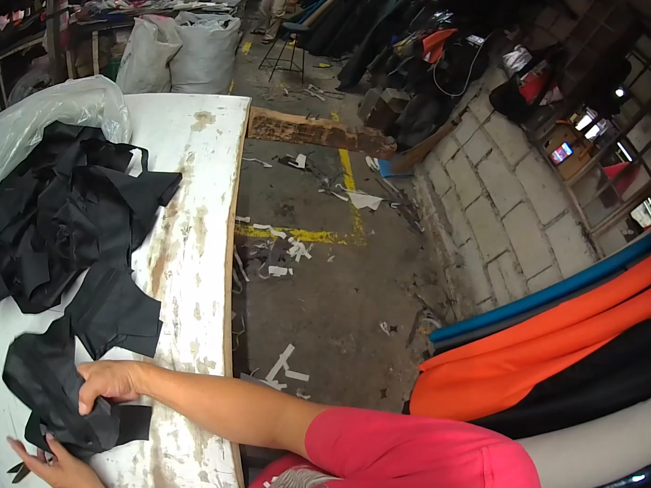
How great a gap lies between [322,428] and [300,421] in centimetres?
5.3

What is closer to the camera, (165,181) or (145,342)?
(145,342)

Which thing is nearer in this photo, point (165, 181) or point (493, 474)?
point (493, 474)

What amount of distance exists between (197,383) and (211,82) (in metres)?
1.51

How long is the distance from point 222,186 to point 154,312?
11.51 inches

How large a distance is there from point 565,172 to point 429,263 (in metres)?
1.03

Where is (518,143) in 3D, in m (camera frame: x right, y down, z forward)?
(1.063, -0.579, 1.238)

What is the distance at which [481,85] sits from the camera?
142.9 centimetres

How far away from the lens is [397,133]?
6.308 feet

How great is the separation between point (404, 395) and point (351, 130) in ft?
3.97

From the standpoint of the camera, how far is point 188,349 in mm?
382

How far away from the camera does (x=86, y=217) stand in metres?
0.36

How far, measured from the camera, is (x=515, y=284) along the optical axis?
1258 mm

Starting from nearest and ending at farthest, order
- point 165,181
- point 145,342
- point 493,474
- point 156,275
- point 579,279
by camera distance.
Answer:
point 493,474, point 145,342, point 156,275, point 165,181, point 579,279

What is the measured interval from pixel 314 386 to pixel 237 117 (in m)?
1.08

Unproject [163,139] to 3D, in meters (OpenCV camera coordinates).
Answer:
(-0.387, -0.256, 0.571)

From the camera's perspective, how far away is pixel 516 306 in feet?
3.99

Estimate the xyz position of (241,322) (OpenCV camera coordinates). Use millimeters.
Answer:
(-378, 346, 1196)

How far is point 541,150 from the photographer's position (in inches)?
44.49

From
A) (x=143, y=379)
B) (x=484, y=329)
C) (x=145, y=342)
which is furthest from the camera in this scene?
(x=484, y=329)

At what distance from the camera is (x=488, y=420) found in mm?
847

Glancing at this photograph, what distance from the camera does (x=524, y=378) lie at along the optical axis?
32.54 inches
